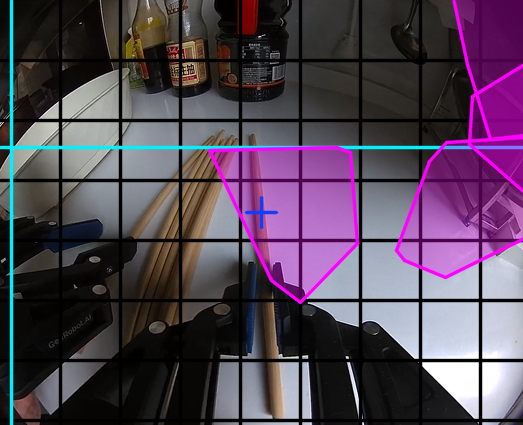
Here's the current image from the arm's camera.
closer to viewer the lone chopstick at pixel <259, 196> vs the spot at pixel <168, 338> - The spot at pixel <168, 338>
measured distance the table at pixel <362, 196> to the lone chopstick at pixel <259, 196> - 4 inches
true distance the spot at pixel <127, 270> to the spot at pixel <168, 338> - 4 inches
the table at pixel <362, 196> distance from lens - 7 inches
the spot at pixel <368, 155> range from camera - 8 inches
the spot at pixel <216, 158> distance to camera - 7 inches
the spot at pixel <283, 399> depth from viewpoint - 3 inches
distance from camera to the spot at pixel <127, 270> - 5 inches
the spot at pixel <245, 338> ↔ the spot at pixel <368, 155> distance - 8 inches
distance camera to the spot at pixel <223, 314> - 3 inches
